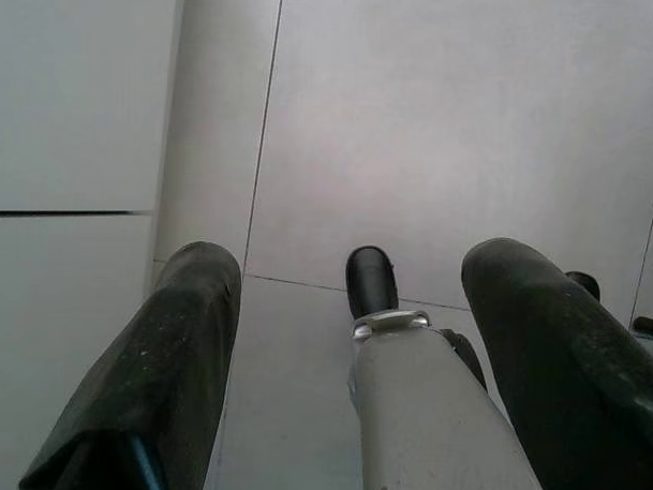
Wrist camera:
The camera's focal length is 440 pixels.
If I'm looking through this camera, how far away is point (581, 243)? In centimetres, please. Approx. 63.0 cm.
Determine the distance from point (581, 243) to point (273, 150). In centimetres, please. Approx. 46.2 cm.
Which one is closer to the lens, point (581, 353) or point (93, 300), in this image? Point (581, 353).
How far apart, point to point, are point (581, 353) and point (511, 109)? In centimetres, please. Approx. 62.7 cm.
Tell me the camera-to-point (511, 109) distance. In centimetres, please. Approx. 61.3 cm.
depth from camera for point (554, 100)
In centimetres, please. Approx. 61.0 cm.
